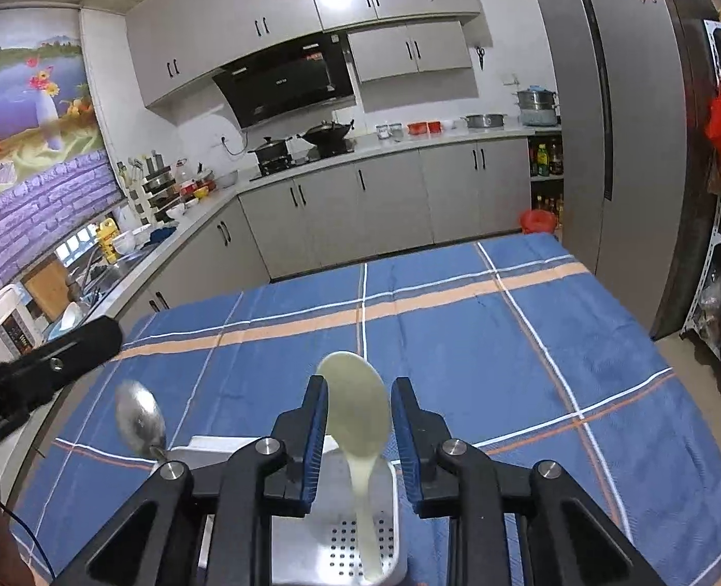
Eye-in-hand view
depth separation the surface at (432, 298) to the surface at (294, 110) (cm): 166
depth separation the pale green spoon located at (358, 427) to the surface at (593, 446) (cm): 4
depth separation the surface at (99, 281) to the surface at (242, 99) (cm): 81
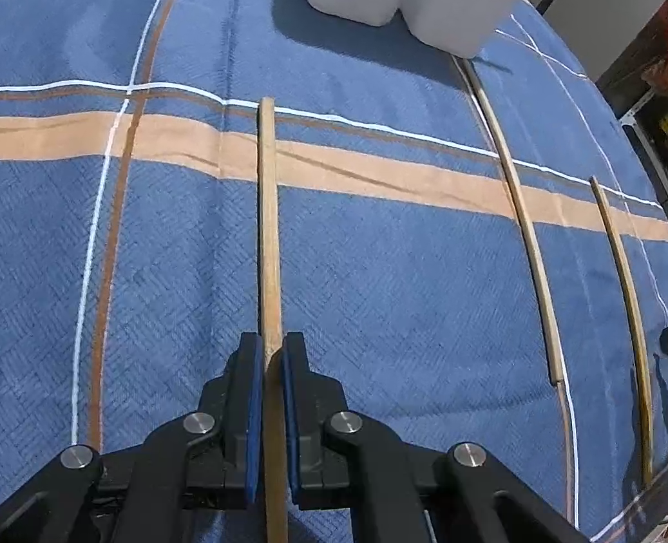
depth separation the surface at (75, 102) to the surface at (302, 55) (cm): 7
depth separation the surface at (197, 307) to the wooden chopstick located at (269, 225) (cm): 2
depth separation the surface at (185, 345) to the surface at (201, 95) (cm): 4
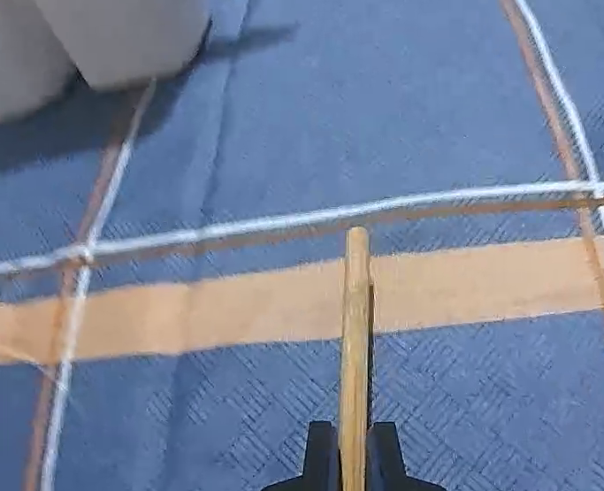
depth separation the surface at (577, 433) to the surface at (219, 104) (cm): 11
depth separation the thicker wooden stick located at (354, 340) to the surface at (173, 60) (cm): 12
